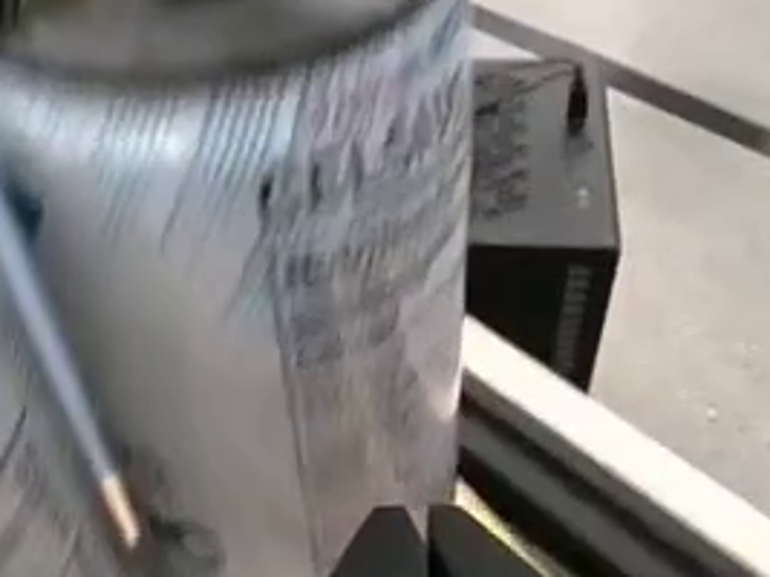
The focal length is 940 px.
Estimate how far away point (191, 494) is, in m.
0.12
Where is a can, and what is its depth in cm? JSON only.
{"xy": [220, 82], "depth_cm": 8.3}
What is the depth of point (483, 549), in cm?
9.0
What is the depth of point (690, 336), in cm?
134.5
